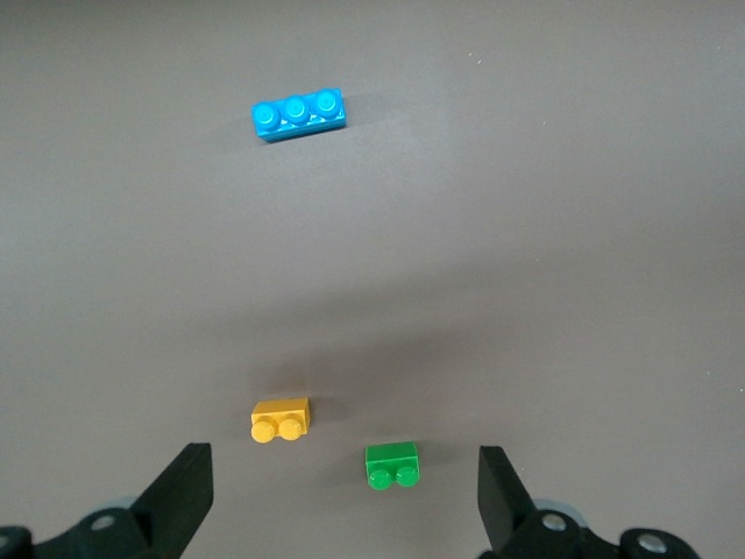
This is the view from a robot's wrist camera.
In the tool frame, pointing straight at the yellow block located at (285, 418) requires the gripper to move down.
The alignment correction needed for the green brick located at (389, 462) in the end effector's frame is 2.6 cm right and 18.5 cm down.
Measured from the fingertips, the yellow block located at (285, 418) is 38.0 cm away.
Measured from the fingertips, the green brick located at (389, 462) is 40.8 cm away.
